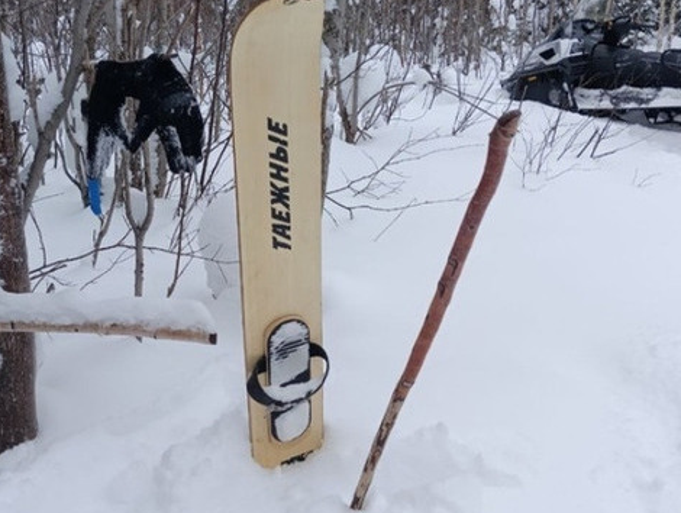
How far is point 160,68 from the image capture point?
60.0 inches

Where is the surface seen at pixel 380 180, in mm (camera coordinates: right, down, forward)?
(244, -486, 4132)

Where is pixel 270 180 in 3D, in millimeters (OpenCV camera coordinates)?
(-167, -179, 1483)

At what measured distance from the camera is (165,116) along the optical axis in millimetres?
1543

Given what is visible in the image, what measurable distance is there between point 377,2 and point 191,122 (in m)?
7.06

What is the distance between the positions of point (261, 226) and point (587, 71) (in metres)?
5.81

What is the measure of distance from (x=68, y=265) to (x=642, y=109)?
5.40 meters

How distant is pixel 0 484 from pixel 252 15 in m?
1.29

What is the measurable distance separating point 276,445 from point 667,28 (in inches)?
554

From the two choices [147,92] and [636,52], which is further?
[636,52]

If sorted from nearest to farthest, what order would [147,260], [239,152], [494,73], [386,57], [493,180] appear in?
[493,180]
[239,152]
[147,260]
[386,57]
[494,73]

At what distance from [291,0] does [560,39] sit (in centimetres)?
600

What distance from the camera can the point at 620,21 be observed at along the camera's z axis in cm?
635

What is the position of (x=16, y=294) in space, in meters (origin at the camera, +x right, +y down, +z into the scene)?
(-0.77, 0.09, 1.42)

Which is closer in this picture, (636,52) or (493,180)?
(493,180)

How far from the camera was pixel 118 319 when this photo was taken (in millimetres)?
1354

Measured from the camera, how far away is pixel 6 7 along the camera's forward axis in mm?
2434

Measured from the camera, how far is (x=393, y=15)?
8.54 m

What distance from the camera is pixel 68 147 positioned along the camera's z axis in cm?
398

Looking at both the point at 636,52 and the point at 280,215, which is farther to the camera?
the point at 636,52

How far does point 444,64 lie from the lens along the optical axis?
1118 centimetres

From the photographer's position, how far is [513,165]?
178 inches

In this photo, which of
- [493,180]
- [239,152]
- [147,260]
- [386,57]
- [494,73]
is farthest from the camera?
[494,73]
